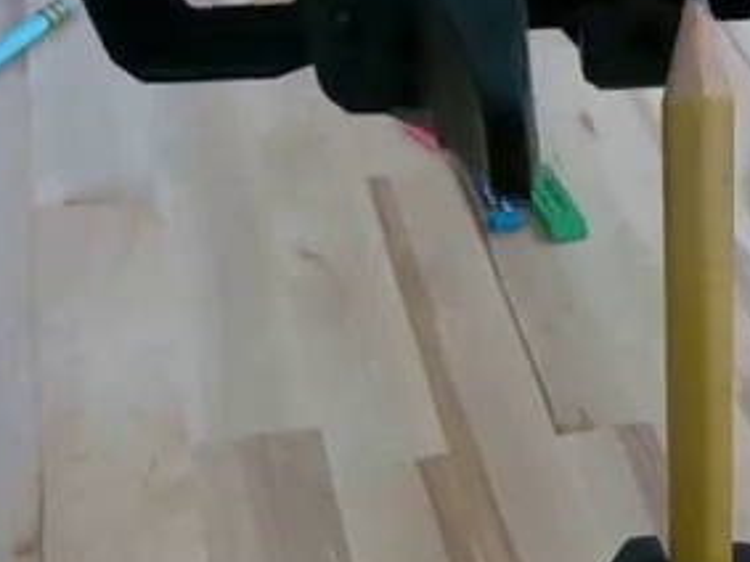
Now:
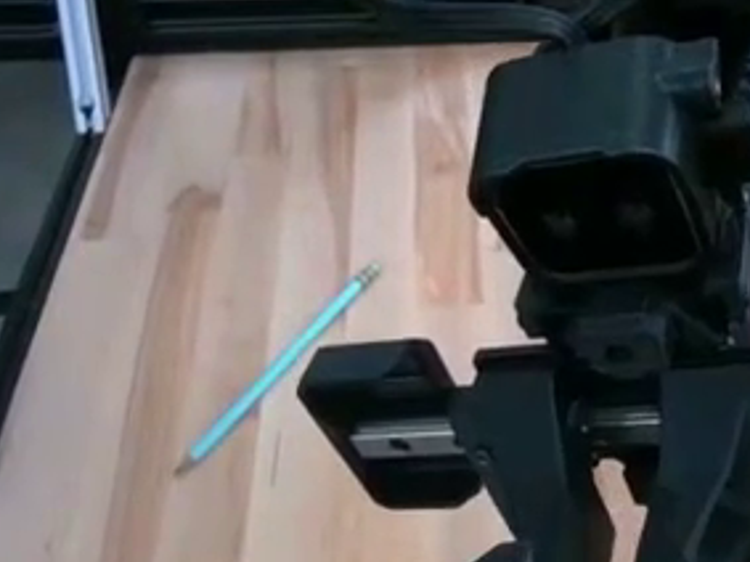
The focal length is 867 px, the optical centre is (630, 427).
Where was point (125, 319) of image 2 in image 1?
out of view
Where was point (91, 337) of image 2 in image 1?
out of view
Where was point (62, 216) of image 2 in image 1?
out of view
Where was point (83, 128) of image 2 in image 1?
out of view
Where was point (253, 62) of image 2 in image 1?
out of view
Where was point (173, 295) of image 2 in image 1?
out of view
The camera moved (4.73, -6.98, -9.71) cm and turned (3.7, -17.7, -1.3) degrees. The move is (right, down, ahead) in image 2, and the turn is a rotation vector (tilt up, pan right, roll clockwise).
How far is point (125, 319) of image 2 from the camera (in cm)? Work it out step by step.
Same point in image 1: out of view, so can't triangulate
Depth by eye ≈ 53.7 cm
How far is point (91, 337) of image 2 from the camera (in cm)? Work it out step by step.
Same point in image 1: out of view, so can't triangulate
Depth by eye ≈ 52.6 cm
